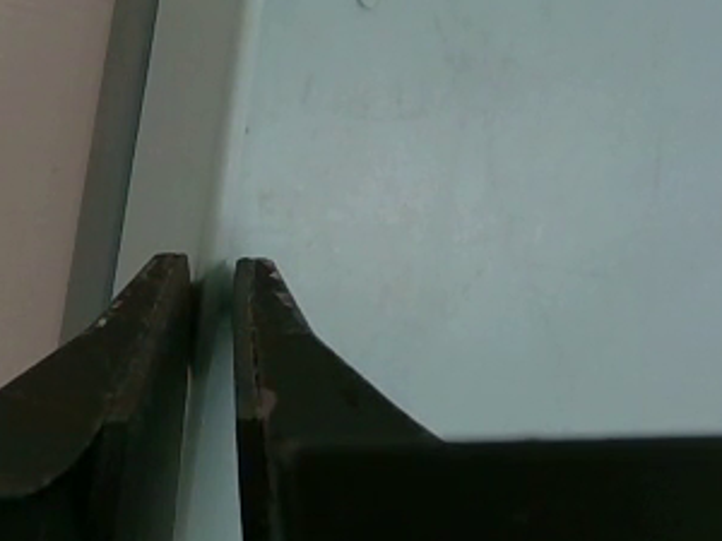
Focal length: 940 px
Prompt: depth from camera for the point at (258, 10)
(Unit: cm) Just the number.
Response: 15.0

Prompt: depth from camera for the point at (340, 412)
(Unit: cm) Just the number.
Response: 8.6

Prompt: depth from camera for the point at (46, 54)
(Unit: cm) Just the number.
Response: 29.4

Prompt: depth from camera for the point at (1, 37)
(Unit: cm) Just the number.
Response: 28.9

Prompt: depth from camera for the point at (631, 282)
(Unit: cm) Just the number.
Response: 18.6

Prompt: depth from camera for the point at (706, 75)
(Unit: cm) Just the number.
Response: 19.3

